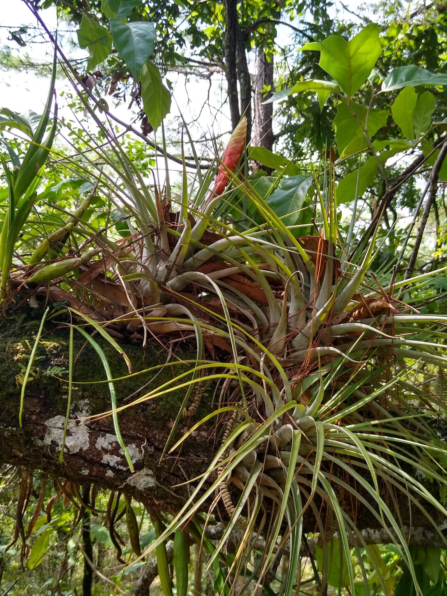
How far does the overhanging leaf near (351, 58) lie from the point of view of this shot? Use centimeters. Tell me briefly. Estimated at 63.0 cm.
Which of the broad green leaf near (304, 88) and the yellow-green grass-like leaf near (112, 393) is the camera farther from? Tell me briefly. I think the broad green leaf.
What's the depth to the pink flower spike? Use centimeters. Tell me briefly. The camera is 66.8 cm from the pink flower spike.
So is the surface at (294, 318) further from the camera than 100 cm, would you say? nope
